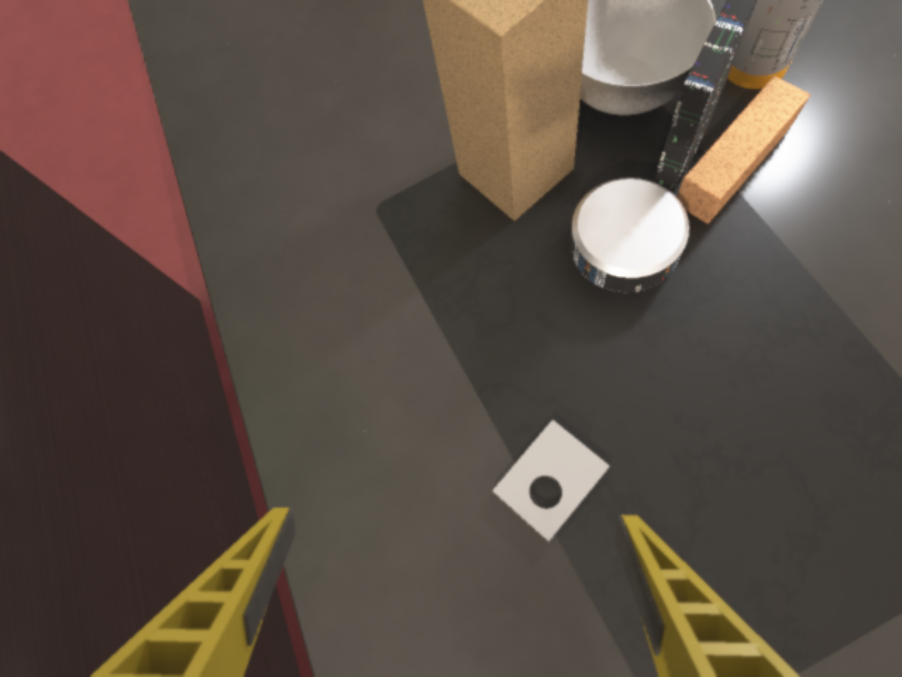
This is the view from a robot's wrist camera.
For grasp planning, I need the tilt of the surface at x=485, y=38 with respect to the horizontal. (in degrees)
90

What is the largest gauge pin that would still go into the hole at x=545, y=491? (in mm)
23

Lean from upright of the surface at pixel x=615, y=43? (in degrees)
46

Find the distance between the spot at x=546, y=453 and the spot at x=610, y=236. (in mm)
167

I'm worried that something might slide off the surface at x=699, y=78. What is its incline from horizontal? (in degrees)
1

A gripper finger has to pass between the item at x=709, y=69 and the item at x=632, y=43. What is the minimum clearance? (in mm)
5

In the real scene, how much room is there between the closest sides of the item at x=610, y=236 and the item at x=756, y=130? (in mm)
13

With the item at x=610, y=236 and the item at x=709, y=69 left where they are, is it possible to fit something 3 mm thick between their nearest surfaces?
Yes.

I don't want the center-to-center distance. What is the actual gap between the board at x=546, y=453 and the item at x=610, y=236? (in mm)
112

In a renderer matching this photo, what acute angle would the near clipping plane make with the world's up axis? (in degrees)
68

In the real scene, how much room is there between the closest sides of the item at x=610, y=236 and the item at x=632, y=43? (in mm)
60

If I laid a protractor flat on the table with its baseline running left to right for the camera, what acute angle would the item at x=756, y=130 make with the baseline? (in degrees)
48

